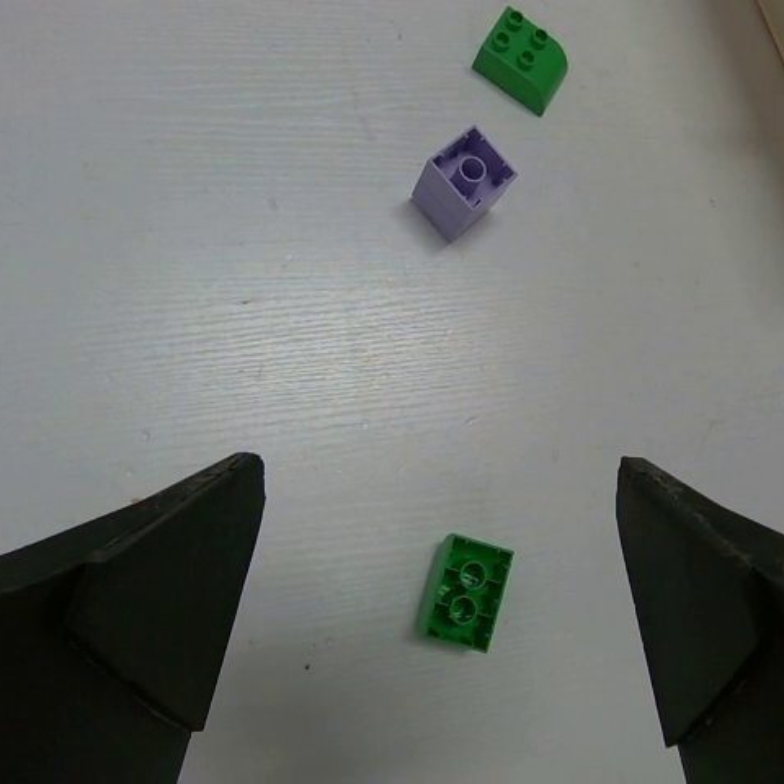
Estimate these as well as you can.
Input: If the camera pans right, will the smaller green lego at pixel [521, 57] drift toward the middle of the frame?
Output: yes
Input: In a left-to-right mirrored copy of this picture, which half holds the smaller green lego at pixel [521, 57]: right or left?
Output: left
